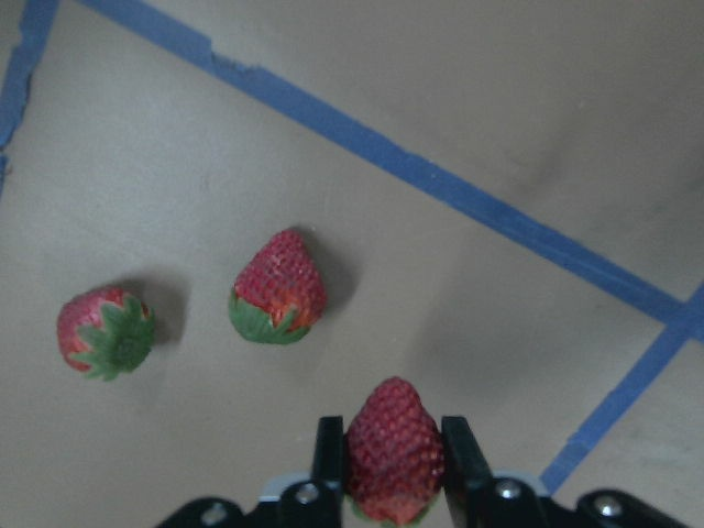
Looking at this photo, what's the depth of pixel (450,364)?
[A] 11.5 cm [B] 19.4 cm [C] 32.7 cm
B
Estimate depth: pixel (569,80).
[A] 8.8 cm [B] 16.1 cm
B
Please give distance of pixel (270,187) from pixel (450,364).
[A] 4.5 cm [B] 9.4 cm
B
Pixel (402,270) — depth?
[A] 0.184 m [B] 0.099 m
A
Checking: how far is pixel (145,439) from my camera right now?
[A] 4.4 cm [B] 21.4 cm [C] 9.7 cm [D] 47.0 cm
B
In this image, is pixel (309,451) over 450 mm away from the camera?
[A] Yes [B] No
B
